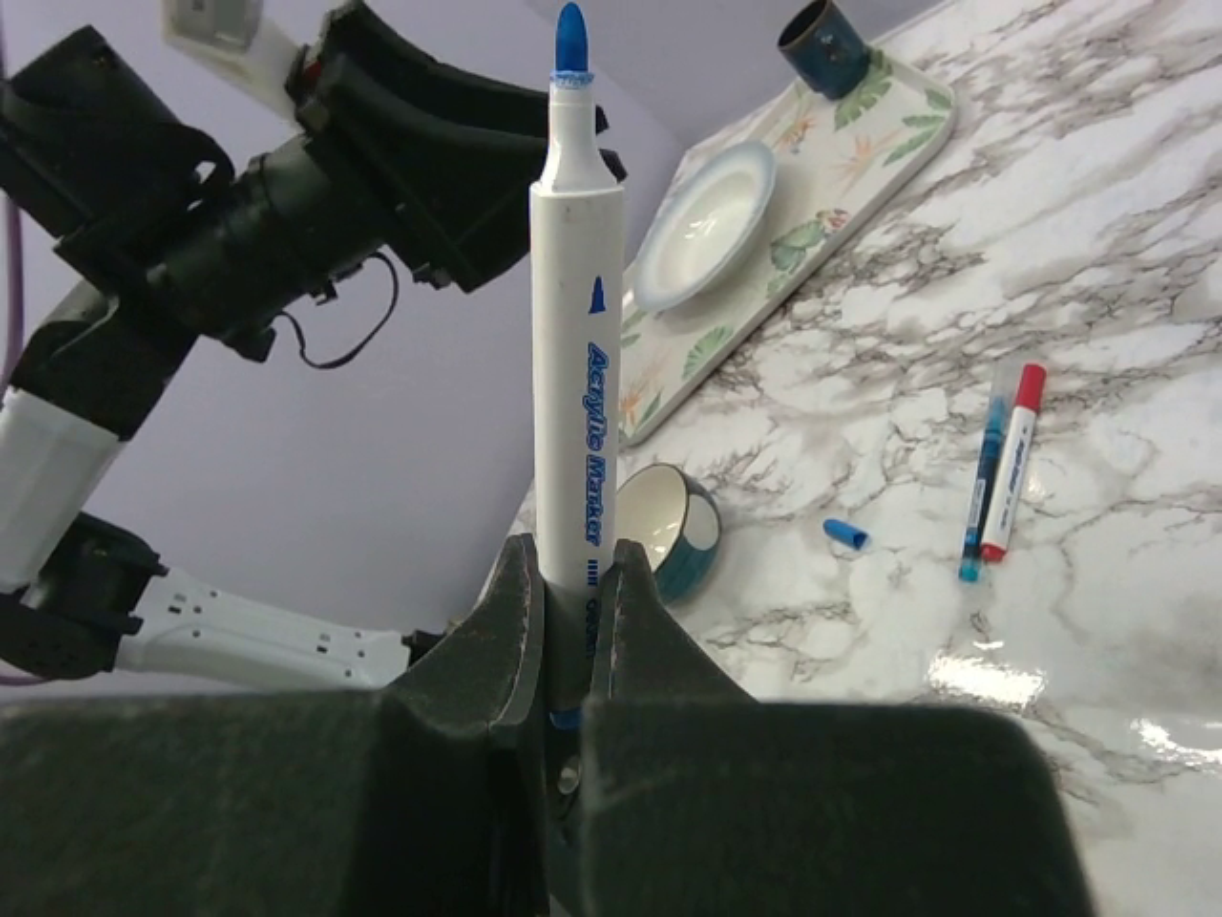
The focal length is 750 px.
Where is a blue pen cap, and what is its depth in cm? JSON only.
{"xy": [837, 530], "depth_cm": 50.2}
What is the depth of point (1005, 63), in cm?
60.4
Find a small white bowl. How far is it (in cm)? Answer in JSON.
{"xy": [701, 237], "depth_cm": 83.5}
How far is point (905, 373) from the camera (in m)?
0.529
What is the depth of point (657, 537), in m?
0.617
